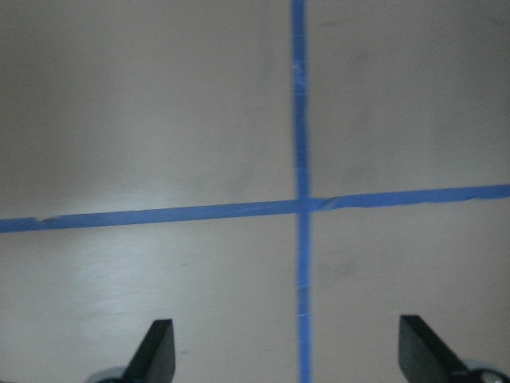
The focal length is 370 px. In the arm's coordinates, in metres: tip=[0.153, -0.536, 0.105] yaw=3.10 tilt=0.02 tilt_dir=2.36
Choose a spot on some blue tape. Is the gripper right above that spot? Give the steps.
Blue tape: at (114, 219)
Going straight down, the gripper lands at: (271, 253)
Error right in the image ≈ -0.113 m
Error up in the image ≈ 0.029 m
Image right, in the arm's axes = (cos(yaw), sin(yaw)) = (cos(3.10), sin(3.10)) = (-0.999, 0.042)
Image up, in the arm's axes = (-sin(yaw), cos(yaw)) = (-0.042, -0.999)
Move = error right × image right + error up × image up = -0.113 × (-0.999, 0.042) + 0.029 × (-0.042, -0.999) = (0.112, -0.034) m
Target = tip + move = (0.153, -0.536) + (0.112, -0.034) = (0.265, -0.570) m
Length of the move = √(0.112² + (-0.034)²) = 0.117 m
Lined up (within 0.02 m)? 0.117 ≥ 0.02, so no
